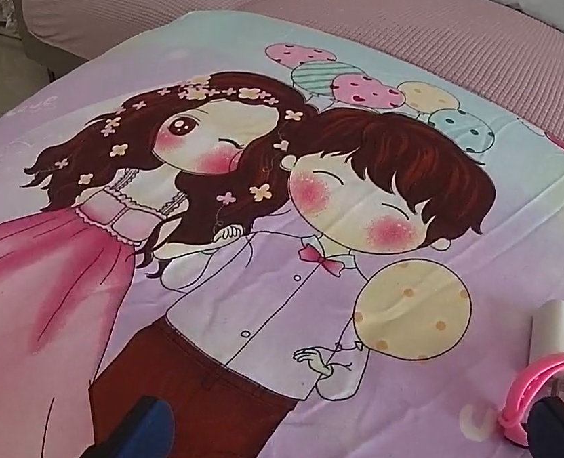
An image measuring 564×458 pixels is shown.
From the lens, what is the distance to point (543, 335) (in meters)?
0.182

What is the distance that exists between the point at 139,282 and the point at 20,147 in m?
0.179

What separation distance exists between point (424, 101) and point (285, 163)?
0.513 feet

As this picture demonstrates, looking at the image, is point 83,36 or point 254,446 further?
point 83,36

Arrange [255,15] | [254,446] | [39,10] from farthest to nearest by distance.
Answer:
1. [39,10]
2. [255,15]
3. [254,446]

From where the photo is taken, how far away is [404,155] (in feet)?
0.928

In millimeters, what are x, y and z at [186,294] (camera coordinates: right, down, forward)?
(-50, 33, 210)

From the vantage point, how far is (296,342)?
0.641 ft

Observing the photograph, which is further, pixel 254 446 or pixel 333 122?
pixel 333 122

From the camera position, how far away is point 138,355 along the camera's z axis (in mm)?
185

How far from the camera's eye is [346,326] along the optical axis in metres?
0.203

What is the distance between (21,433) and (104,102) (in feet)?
0.837

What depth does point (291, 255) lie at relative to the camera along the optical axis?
23.0 centimetres

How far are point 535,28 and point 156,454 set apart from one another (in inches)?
30.07

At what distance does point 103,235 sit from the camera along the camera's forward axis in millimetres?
231

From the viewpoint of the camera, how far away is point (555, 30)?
0.574 meters

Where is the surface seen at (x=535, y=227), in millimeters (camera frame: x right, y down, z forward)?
(173, -5, 248)

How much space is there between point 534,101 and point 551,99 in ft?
0.103

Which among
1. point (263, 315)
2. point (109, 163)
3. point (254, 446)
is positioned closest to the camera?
point (254, 446)

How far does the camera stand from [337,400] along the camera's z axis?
17.5cm

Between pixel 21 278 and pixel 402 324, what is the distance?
0.216 metres

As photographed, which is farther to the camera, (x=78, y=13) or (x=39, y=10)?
(x=39, y=10)

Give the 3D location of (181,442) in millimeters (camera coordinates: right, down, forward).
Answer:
(-47, 90, 160)
